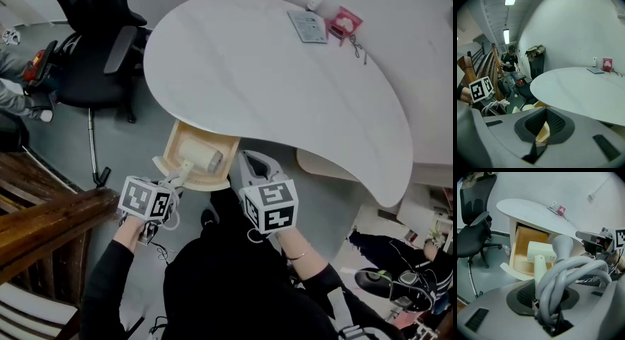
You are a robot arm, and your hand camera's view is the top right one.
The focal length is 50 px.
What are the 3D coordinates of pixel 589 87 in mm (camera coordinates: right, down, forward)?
(227, 16, 173)

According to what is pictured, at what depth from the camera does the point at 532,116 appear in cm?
7.2

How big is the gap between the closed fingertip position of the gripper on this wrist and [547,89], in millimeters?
148

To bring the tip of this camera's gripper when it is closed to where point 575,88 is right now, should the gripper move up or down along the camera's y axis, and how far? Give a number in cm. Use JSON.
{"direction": "up", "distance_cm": 3.0}

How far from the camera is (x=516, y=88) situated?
1.586 metres

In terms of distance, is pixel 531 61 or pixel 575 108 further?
pixel 531 61

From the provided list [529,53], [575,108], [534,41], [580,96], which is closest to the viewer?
[575,108]

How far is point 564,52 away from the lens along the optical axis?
0.571 m

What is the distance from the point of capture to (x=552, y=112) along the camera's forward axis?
8.2 centimetres

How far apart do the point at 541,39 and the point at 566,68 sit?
832mm

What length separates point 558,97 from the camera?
186 mm

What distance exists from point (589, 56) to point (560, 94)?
21.51 inches

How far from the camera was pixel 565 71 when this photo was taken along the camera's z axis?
43.4cm

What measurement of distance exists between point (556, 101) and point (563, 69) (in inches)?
17.45

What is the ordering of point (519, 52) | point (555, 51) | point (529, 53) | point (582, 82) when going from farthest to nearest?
point (519, 52)
point (529, 53)
point (555, 51)
point (582, 82)

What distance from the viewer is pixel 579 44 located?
1.180 feet

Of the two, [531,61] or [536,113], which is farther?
[531,61]

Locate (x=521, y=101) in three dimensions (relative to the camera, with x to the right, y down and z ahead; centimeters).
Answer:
(-57.4, 51.9, 138.2)

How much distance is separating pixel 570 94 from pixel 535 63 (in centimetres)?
95.8

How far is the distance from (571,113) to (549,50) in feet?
3.158

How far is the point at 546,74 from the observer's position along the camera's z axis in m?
0.474

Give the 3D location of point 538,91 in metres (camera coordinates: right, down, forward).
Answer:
(-0.015, 0.040, 0.257)

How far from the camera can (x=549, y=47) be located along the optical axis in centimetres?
74.3

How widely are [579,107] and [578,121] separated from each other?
10.0 cm

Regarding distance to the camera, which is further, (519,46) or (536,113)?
(519,46)

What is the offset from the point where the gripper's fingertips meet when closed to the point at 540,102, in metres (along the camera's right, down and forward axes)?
(-0.012, 0.095, 0.266)

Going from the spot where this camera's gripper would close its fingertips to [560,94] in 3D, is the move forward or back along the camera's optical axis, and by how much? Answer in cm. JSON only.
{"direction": "forward", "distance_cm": 9.0}
